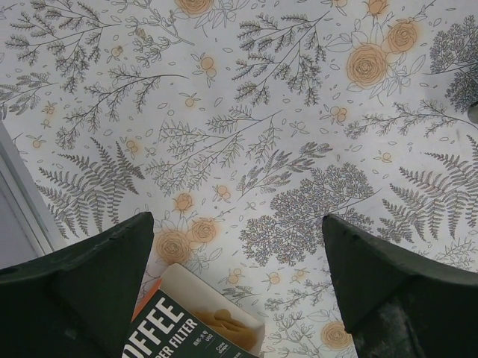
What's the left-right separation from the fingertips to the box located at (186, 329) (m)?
0.05 metres left to line up with the box located at (186, 329).
